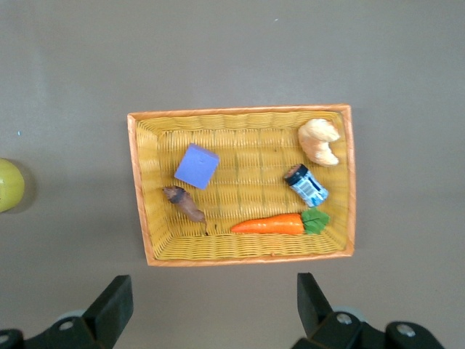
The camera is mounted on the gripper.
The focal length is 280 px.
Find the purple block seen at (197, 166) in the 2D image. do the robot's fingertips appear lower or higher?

Lower

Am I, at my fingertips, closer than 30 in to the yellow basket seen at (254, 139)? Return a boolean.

True

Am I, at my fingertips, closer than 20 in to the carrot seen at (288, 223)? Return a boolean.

True

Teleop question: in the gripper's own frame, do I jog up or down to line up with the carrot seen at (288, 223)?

Down

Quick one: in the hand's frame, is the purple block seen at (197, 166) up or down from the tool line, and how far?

Up 1.4 in

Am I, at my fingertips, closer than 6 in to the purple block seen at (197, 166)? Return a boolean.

False

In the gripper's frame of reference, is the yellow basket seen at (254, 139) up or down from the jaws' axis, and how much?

Up 3.3 in

